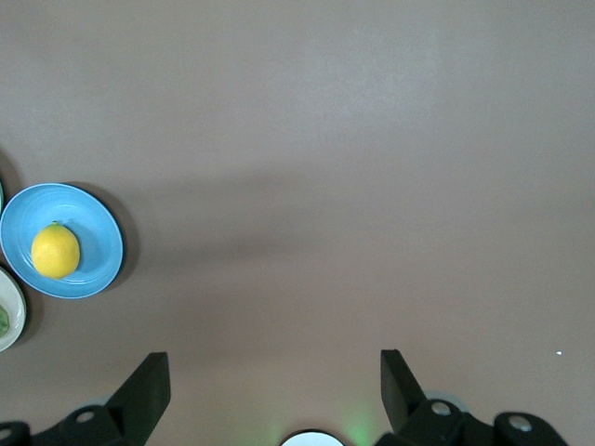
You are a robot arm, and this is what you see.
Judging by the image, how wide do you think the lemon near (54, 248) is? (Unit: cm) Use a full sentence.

The lemon near (54, 248) is roughly 7.7 centimeters across.

